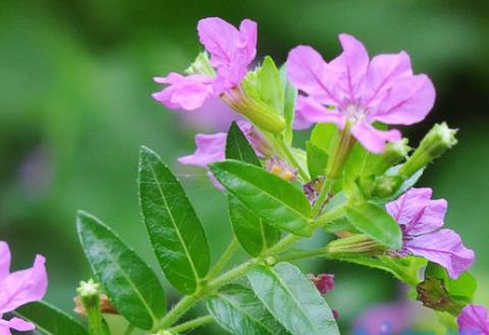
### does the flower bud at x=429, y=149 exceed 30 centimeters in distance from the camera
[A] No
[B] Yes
A

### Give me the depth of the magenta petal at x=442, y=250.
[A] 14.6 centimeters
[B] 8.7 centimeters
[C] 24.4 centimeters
A

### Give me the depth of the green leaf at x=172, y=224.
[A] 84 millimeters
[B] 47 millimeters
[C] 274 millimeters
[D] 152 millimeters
D

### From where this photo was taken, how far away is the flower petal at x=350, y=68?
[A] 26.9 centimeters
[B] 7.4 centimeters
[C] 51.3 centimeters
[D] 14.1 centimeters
D

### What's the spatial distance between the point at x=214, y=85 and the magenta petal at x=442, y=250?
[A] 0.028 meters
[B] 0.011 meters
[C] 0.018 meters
A

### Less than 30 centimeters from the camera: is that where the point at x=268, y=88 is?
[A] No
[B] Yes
B

